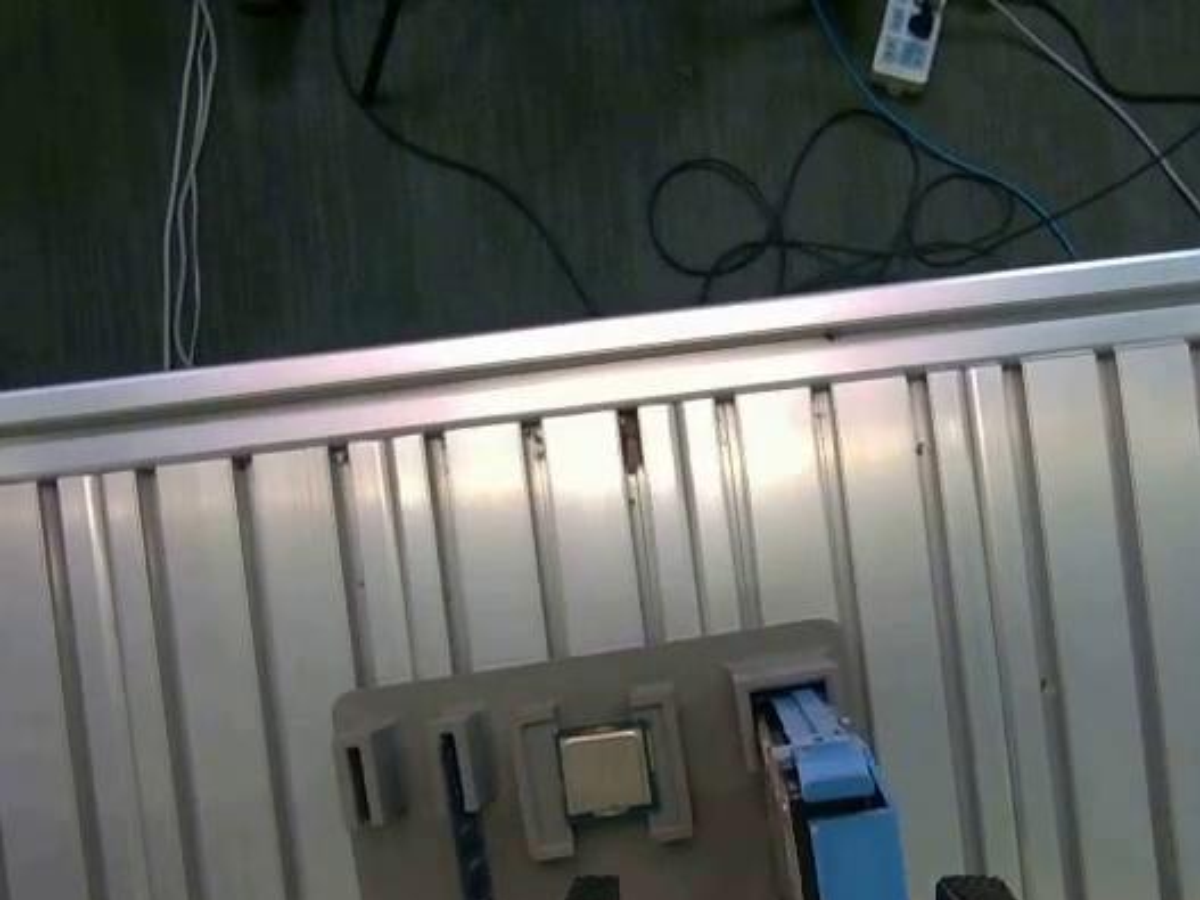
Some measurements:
Can I get the width of the small square silver chip located at <604, 773> in cm? Roughly is fine.
About 3 cm across.
